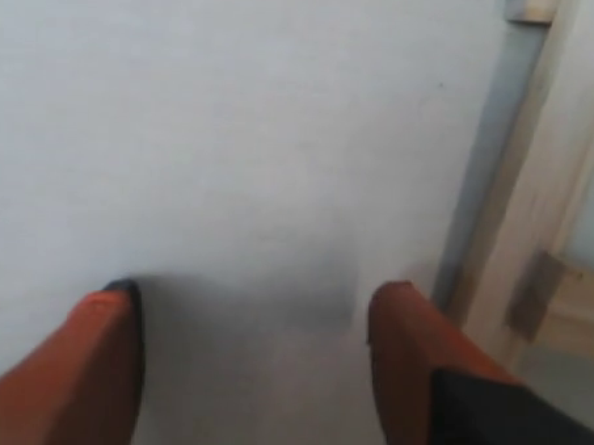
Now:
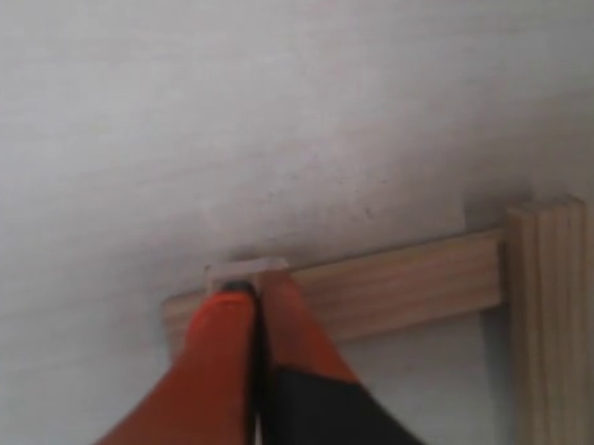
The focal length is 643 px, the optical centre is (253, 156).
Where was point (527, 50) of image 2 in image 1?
out of view
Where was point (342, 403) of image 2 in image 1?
on the gripper
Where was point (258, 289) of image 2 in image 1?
on the gripper
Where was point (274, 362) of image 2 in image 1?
on the gripper
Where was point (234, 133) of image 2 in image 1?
out of view
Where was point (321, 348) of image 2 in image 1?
on the gripper
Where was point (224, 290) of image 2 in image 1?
on the gripper
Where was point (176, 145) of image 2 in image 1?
out of view
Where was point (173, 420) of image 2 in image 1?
on the gripper
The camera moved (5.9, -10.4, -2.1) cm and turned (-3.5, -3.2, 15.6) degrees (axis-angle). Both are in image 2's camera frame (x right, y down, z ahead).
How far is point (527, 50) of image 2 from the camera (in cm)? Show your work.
Same point in image 1: out of view, so can't triangulate
Depth by eye ≈ 16.2 cm
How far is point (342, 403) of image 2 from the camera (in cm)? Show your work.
Same point in image 1: it moves with the camera, so can't triangulate
Depth by eye ≈ 7.8 cm
